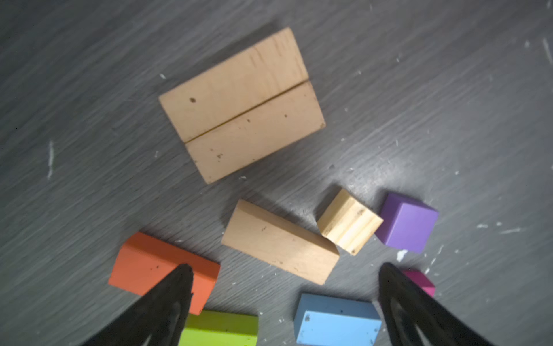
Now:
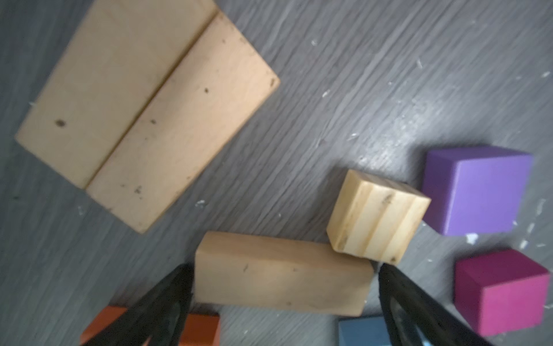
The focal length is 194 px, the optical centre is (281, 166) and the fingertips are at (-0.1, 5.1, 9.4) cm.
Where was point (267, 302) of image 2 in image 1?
[267, 258]
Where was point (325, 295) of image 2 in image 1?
[306, 263]
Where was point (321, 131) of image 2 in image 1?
[333, 159]
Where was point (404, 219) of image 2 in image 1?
[366, 227]
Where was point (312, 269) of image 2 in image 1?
[304, 242]
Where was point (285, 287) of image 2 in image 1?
[283, 250]
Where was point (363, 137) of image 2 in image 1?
[355, 172]
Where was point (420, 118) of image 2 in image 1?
[390, 172]
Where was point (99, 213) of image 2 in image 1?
[169, 160]
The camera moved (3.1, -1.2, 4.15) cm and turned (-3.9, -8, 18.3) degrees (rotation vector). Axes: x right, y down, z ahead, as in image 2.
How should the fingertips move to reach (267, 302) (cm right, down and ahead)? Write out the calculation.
In image 1: (267, 258)
Lens distortion: small
Corrected for the turn = (267, 258) rotated by (3.9, 8, -18.3) degrees = (321, 239)
Parallax in y = 239 - 302 = -63 px
Pixels from centre = 239 - 166 = 73 px
Depth = (focal length * move down - pixels from centre * move ahead) / parallax = (194 * (-1.2) - 73 * 4.15) / (-63) = (-232.8 - 302.95) / (-63) = -535.75 / (-63) = 8.5 cm
Right of the camera ≈ -0.6 cm
Down from the camera ≈ 5.6 cm
Offset = (right, down, depth) - fingertips = (-0.6, 5.6, 8.5) - (-0.1, 5.1, 9.4) = (-0.5, 0.5, -0.9) cm
Would closing now pinch that exact spot? yes
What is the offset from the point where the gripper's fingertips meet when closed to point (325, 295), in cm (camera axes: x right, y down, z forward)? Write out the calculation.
In image 1: (306, 263)
Lens distortion: small
Corrected for the turn = (306, 263) rotated by (3.9, 8, -18.3) degrees = (360, 234)
Parallax in y = 234 - 295 = -61 px
Pixels from centre = 234 - 166 = 68 px
Depth = (focal length * move down - pixels from centre * move ahead) / parallax = (194 * (-1.2) - 68 * 4.15) / (-61) = (-232.8 - 282.2) / (-61) = -515 / (-61) = 8.4 cm
Right of the camera ≈ 1.9 cm
Down from the camera ≈ 5.3 cm
Offset = (right, down, depth) - fingertips = (1.9, 5.3, 8.4) - (-0.1, 5.1, 9.4) = (2.0, 0.2, -1.0) cm
Would closing now pinch that exact spot? yes
